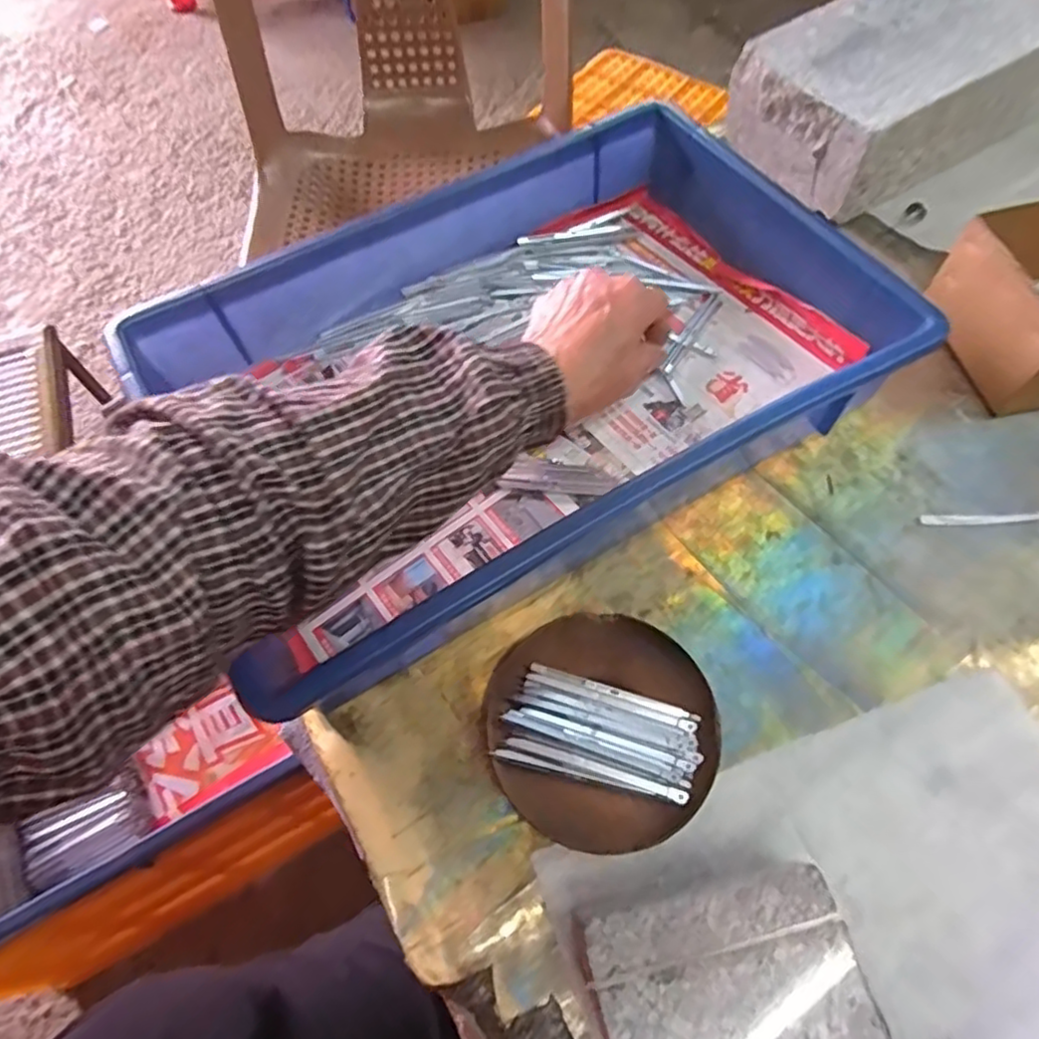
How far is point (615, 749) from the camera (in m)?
0.334
